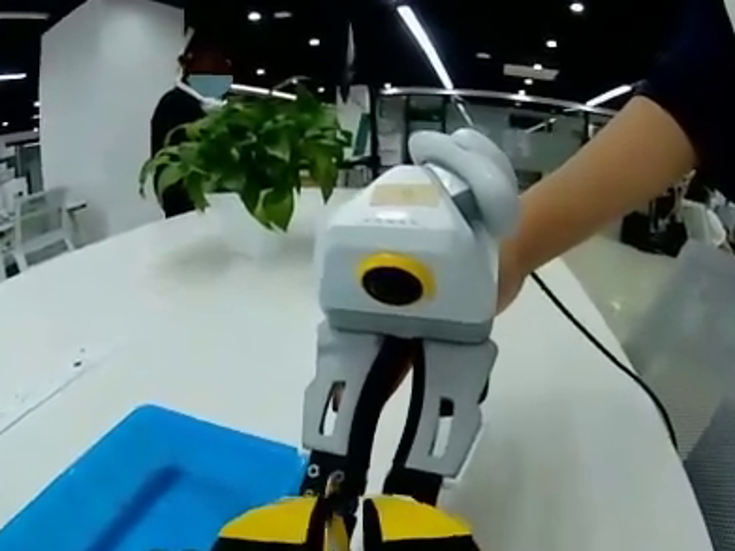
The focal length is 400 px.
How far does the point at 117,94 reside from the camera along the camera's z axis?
8.187 feet

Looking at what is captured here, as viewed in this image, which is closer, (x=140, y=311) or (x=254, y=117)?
(x=140, y=311)

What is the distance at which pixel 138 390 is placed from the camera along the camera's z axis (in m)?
0.315

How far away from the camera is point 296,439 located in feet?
0.891

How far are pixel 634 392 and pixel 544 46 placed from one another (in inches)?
216.66

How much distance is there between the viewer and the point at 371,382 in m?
0.175

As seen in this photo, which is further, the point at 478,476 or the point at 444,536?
the point at 478,476

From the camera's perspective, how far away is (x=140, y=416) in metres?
0.207

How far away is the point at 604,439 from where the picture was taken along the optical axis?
0.862 feet

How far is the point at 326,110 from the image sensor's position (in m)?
0.733

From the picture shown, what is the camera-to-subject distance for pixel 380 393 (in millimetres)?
179

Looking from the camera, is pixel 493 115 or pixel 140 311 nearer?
pixel 140 311

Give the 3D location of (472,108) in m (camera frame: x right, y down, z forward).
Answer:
(1.534, -2.440, 5.257)

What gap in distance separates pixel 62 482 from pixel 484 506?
25.1 centimetres

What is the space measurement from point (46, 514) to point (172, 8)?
4.149 metres

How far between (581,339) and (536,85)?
5816 millimetres

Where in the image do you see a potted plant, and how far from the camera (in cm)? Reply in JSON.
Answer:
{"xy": [258, 149], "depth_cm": 63.5}

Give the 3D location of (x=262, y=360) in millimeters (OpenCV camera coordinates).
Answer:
(-105, 84, 380)
